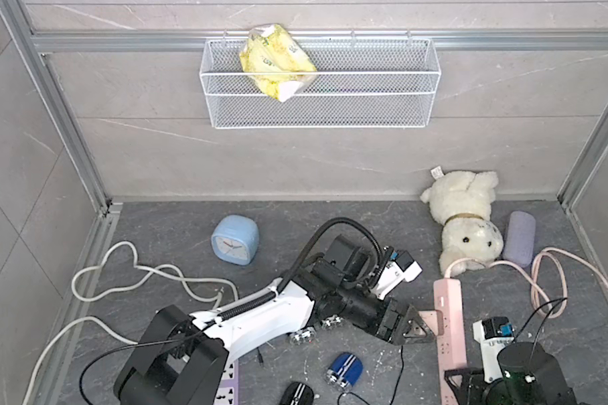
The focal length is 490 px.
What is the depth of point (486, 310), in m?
1.03
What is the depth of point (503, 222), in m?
1.17
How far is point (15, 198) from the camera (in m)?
0.90
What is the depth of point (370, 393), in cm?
91.1
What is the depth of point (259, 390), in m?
0.92
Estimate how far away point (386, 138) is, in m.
1.14
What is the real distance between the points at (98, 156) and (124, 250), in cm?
24.3
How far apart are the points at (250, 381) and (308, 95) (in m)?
0.55
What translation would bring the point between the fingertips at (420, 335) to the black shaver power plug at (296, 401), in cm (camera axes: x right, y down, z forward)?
-21.1, 13.0, 5.4
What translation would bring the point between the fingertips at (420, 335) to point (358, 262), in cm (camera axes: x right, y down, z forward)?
-11.2, -12.5, -7.8
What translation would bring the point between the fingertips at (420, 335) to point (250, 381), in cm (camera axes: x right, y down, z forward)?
-30.0, 10.9, 11.0
